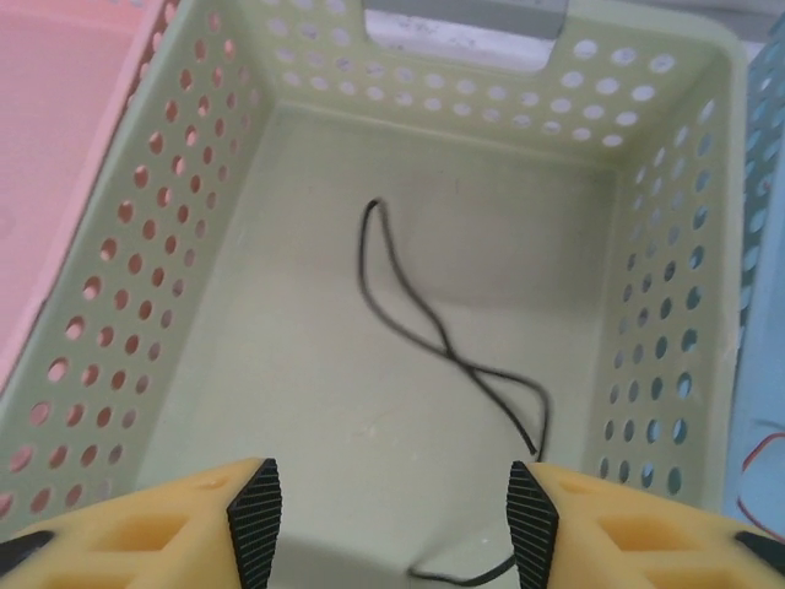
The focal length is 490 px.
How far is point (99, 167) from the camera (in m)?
0.17
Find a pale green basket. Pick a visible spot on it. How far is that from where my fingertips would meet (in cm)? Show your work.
Where the fingertips would meet: at (394, 482), depth ~ 9.3 cm
Pale green basket: at (566, 196), depth ~ 24.3 cm
Forward = object depth - fingertip depth = 24.3 - 9.3 = 15.0 cm
Right of the fingertips ~ 8.7 cm
Down from the fingertips ~ -8.6 cm
Total distance = sqrt(forward**2 + right**2 + down**2) = sqrt(15.0**2 + 8.7**2 + (-8.6)**2) = 19.4 cm
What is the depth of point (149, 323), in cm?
20.3
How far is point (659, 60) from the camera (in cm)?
18.4
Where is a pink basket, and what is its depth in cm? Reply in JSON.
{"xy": [75, 55], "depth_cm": 27.4}
